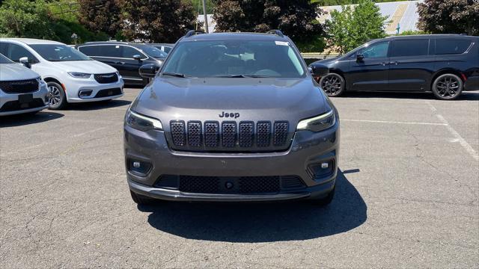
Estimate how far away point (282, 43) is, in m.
5.238
